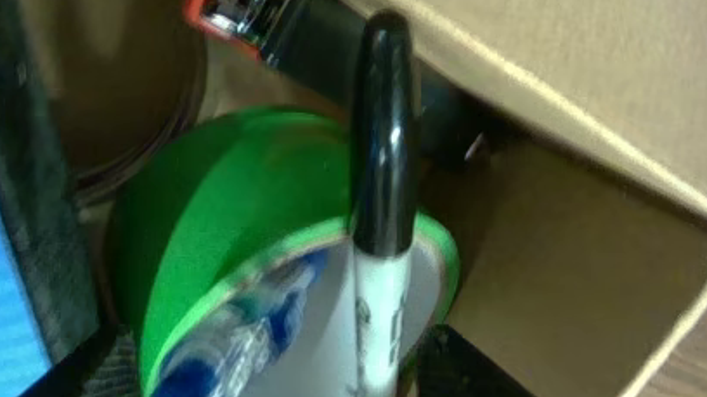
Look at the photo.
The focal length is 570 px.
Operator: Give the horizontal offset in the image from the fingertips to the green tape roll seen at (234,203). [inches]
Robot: Left by 0.4 inches
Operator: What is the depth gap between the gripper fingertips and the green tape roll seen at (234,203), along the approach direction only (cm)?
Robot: 3.8 centimeters
